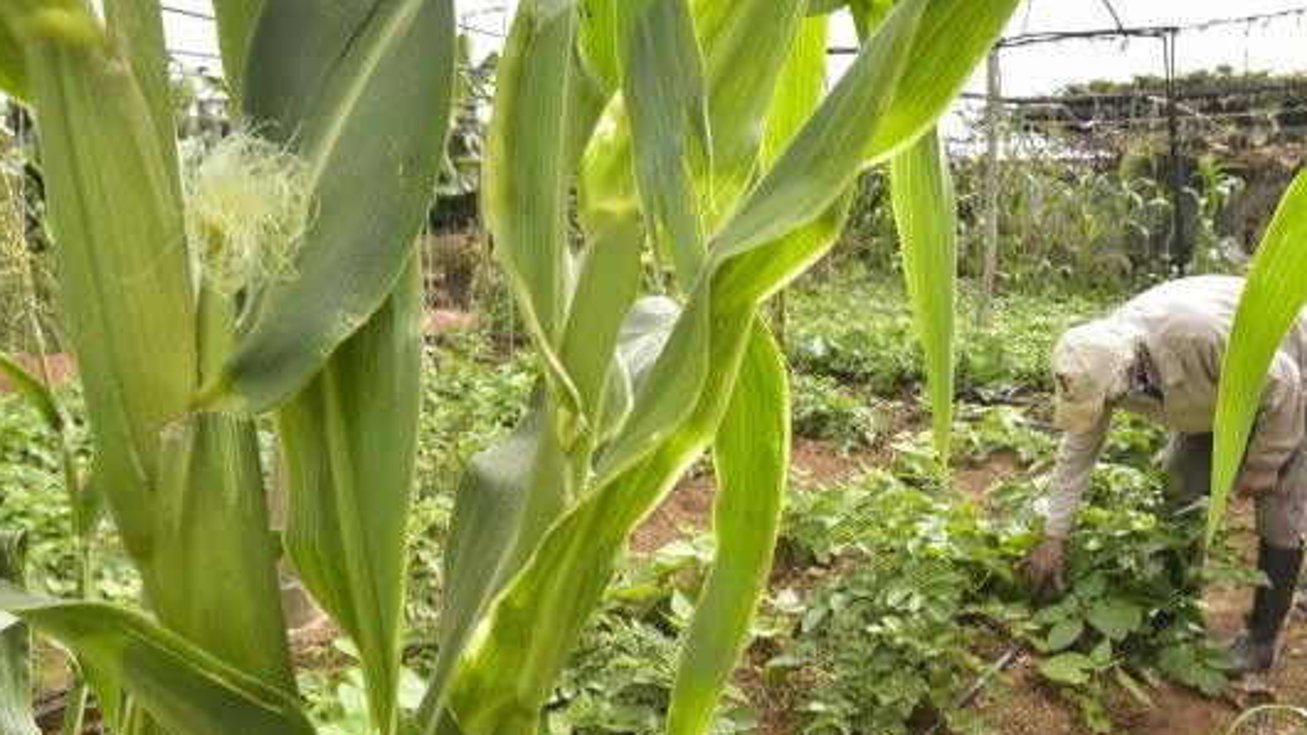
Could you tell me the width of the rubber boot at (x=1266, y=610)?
Around 0.103 meters.

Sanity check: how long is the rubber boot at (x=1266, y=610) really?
Around 0.398 meters.

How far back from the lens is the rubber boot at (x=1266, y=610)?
Around 3.475 meters.

